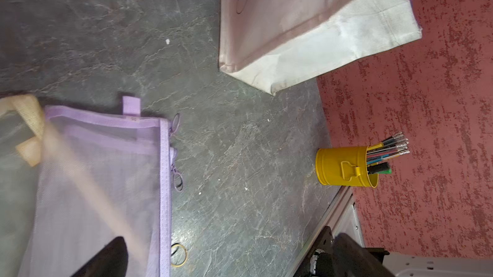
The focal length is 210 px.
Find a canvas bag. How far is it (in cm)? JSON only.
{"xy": [317, 6], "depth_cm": 24.1}
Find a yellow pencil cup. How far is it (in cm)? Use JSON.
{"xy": [341, 164], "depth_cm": 48.5}
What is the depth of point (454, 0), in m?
0.438
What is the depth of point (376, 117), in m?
0.587
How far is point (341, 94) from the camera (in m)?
0.633
